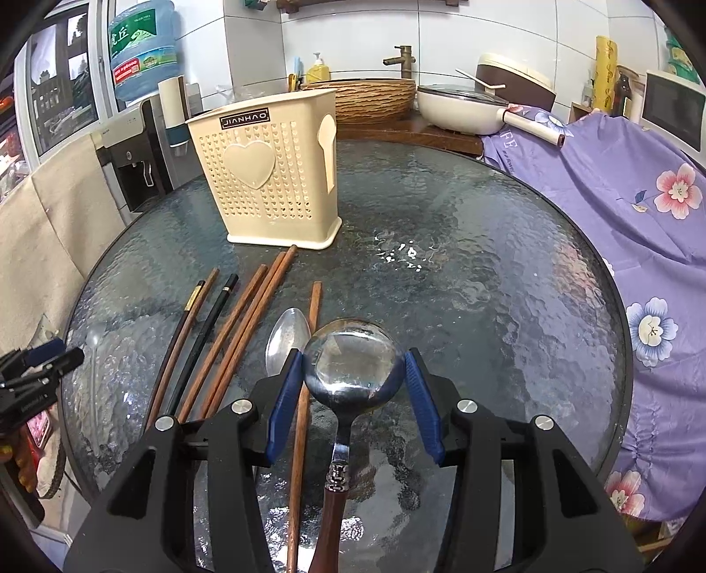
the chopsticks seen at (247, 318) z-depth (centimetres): 21.1
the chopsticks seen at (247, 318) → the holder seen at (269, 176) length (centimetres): 12.9
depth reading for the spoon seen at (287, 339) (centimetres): 17.5
